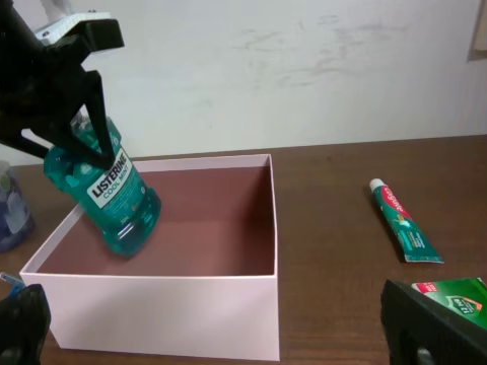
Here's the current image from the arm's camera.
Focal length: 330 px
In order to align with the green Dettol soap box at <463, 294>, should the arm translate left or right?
The green Dettol soap box? right.

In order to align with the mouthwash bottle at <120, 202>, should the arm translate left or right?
The mouthwash bottle at <120, 202>? left.

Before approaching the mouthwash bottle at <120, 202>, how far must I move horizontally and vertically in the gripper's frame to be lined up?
To line the gripper up with the mouthwash bottle at <120, 202> in its own frame, it should move 80 mm left and 72 mm down.

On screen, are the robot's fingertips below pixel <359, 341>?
No.

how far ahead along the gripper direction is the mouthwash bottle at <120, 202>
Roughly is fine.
About 195 mm along the axis.

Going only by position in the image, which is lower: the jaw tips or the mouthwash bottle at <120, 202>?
The jaw tips are lower in the image.

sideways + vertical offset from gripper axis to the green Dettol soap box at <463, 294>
Move the gripper 200 mm right and 115 mm down.

